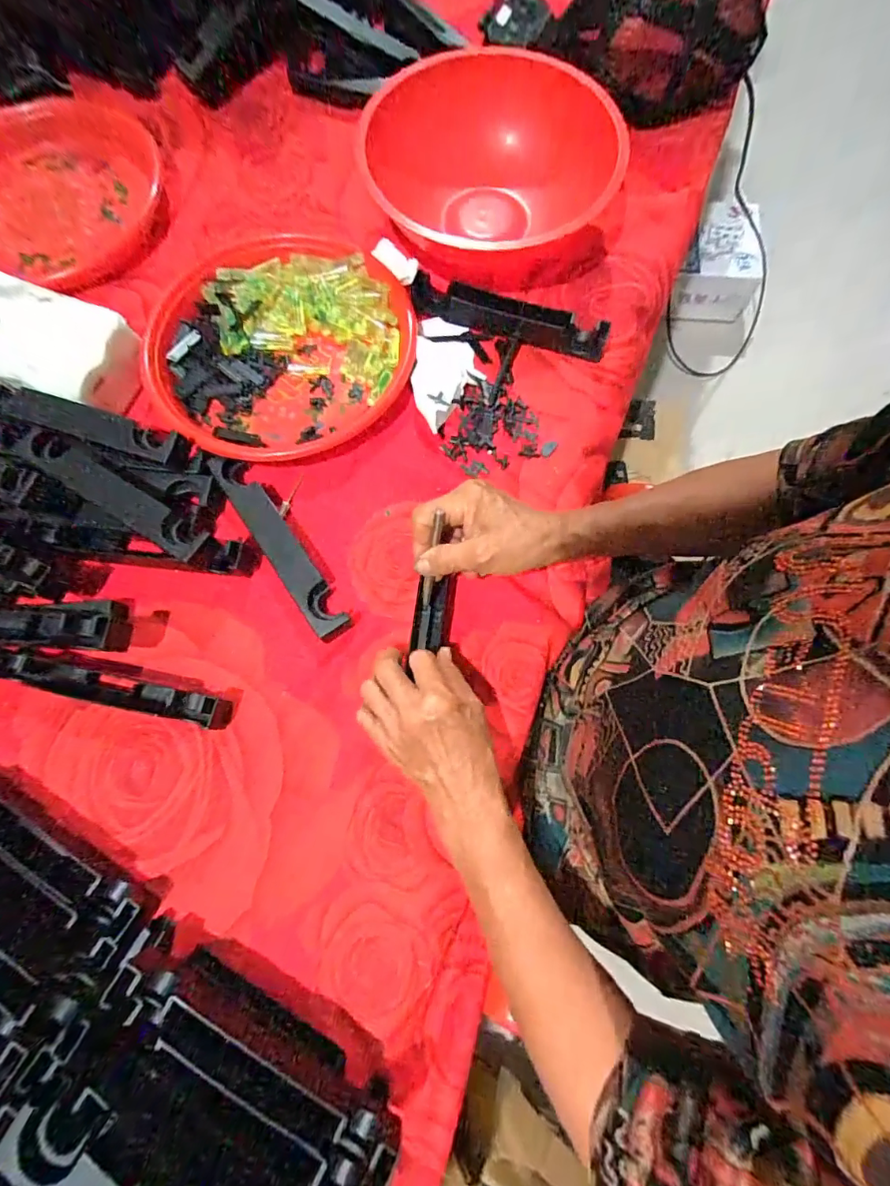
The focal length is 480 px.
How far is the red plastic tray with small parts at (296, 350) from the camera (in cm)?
46.5
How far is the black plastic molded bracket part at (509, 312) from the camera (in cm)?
46.7
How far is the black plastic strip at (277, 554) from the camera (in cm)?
41.4
